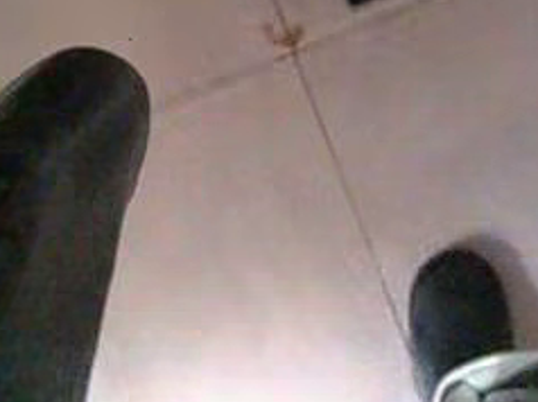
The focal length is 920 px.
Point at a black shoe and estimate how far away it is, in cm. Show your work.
Position in the image: (460, 301)
Opposite edges: (411, 334), (509, 319)
Size in the image = √((509 - 411)² + (334 - 319)²) = 99 px
True size ≈ 6.6 cm
Distance from the camera = focal length · true size / size in the image = 920 · 6.6 / 99 = 61.3 cm
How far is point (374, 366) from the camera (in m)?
0.634
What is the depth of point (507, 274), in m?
0.635
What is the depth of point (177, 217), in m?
0.642
